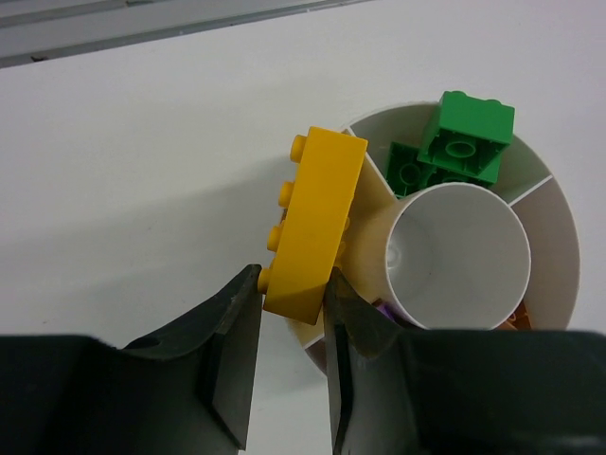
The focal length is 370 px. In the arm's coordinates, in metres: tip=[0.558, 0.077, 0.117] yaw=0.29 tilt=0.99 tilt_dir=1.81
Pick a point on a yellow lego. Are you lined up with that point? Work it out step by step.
Yellow lego: pixel (306, 242)
Spot straight below the gripper: (291, 273)
Offset right in the image ≈ 0.004 m
Offset up in the image ≈ 0.010 m
Image right, in the arm's axes = (cos(yaw), sin(yaw)) = (cos(0.29), sin(0.29)) = (0.958, 0.286)
Image up, in the arm's axes = (-sin(yaw), cos(yaw)) = (-0.286, 0.958)
Move = offset right × image right + offset up × image up = 0.004 × (0.958, 0.286) + 0.010 × (-0.286, 0.958) = (0.001, 0.011) m
Target = tip + move = (0.558, 0.077) + (0.001, 0.011) = (0.559, 0.088) m
Length of the move = √(0.001² + 0.011²) = 0.011 m
Lined up (within 0.02 m)? 0.011 < 0.02, so yes
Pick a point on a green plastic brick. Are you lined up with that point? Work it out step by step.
Green plastic brick: pixel (468, 132)
Spot straight below the gripper: (291, 273)
Offset right in the image ≈ 0.073 m
Offset up in the image ≈ 0.058 m
Image right, in the arm's axes = (cos(yaw), sin(yaw)) = (cos(0.29), sin(0.29)) = (0.958, 0.286)
Image up, in the arm's axes = (-sin(yaw), cos(yaw)) = (-0.286, 0.958)
Move = offset right × image right + offset up × image up = 0.073 × (0.958, 0.286) + 0.058 × (-0.286, 0.958) = (0.053, 0.076) m
Target = tip + move = (0.558, 0.077) + (0.053, 0.076) = (0.611, 0.153) m
Length of the move = √(0.053² + 0.076²) = 0.093 m
Lined up (within 0.02 m)? 0.093 ≥ 0.02, so no
